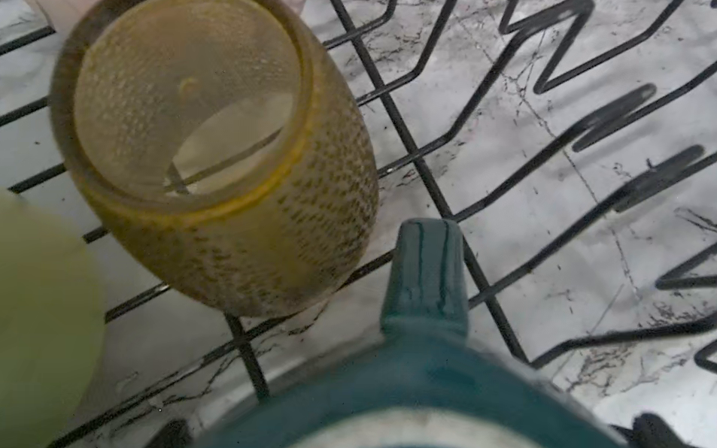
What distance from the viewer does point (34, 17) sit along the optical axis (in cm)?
21.8

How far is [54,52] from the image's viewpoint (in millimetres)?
214

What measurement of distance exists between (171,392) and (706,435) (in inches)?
7.52

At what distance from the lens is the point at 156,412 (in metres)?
0.187

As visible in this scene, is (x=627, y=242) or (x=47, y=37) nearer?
(x=627, y=242)

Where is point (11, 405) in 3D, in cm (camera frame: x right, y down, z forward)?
(-8.2, 4.0, 13.4)

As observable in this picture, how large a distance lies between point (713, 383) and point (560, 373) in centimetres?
5.8

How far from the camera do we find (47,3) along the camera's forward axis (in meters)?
0.152

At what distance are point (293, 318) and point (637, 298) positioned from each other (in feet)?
0.430

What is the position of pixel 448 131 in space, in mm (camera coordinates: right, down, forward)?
(38, -37, 204)

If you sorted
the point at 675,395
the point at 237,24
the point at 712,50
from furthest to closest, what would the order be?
the point at 712,50 > the point at 675,395 > the point at 237,24

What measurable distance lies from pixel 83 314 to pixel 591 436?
5.62 inches

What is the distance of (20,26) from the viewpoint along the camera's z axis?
21.7cm

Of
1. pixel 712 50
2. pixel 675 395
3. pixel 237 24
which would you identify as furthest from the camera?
pixel 712 50

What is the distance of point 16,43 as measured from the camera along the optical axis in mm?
213

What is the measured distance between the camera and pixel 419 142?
203 mm

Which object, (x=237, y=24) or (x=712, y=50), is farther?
(x=712, y=50)

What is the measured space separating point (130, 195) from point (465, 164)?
5.39 inches

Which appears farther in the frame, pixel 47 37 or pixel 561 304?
pixel 47 37

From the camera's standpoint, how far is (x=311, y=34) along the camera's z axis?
99 mm

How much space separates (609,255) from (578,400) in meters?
0.052

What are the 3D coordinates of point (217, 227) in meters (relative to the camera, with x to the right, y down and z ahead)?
(-0.025, 0.000, 0.095)

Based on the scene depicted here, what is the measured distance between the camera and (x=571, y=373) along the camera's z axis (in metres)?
0.185
